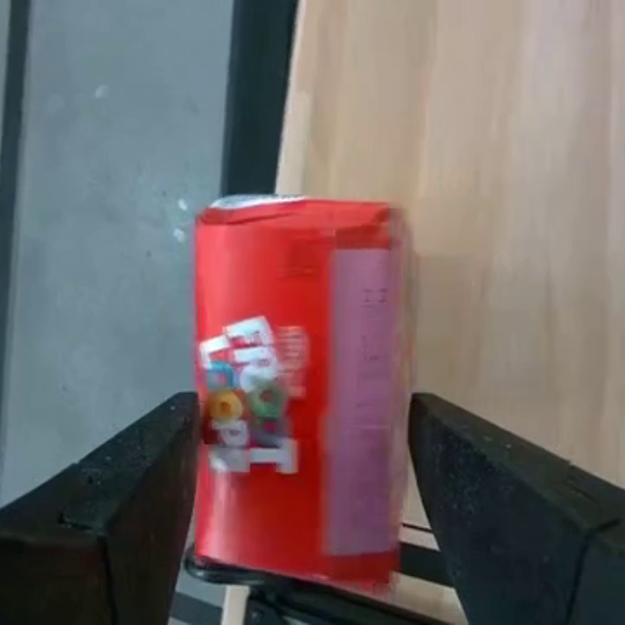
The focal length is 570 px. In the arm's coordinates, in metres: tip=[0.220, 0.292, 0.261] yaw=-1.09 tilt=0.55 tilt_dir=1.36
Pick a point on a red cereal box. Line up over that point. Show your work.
Red cereal box: pixel (302, 370)
Spot straight below the gripper: (306, 416)
Error right in the picture ~ 0.004 m
Error up in the picture ~ 0.010 m
Picture right, in the arm's axes = (cos(yaw), sin(yaw)) = (cos(-1.09), sin(-1.09)) = (0.462, -0.887)
Picture up, in the arm's axes = (-sin(yaw), cos(yaw)) = (0.887, 0.462)
Move = error right * picture right + error up * picture up = 0.004 * (0.462, -0.887) + 0.010 * (0.887, 0.462) = (0.011, 0.001) m
Target = tip + move = (0.220, 0.292) + (0.011, 0.001) = (0.231, 0.293) m
Length of the move = sqrt(0.011**2 + 0.001**2) = 0.011 m
Already lined up (within 0.02 m)? 0.011 < 0.02, so yes
